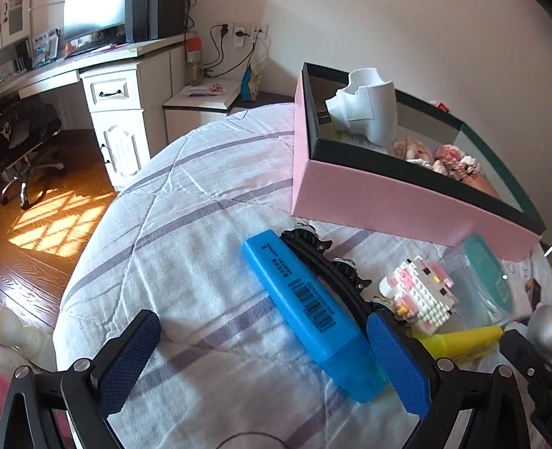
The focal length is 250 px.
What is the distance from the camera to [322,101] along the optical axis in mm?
305

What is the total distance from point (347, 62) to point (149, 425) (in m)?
1.36

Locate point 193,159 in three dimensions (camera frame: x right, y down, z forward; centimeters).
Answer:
(-6.3, -5.1, 18.3)

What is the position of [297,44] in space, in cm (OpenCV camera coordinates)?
(11.8, -87.6, 97.7)

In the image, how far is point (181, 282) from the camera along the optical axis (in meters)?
0.11

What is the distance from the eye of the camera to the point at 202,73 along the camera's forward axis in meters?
1.07

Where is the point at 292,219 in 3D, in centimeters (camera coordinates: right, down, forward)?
(1.0, -0.3, 15.7)

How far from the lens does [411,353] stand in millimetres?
69

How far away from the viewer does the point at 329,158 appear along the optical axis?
0.13 m

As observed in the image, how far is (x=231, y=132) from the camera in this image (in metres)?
0.22

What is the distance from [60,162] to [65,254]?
75.2cm

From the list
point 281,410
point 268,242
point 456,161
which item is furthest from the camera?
point 456,161

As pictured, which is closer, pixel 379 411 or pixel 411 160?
pixel 379 411

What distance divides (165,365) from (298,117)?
0.22m

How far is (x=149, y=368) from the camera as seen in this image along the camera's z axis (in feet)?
0.27

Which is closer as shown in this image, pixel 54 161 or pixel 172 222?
pixel 172 222

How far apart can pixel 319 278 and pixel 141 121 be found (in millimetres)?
958

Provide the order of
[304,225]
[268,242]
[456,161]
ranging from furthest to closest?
[456,161] > [304,225] > [268,242]

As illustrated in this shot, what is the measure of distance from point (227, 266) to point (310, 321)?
51 mm

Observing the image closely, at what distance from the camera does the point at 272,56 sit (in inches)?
40.82

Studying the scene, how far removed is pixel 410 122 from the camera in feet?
1.02

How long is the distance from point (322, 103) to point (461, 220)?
23.5cm

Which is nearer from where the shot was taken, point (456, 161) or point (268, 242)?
point (268, 242)
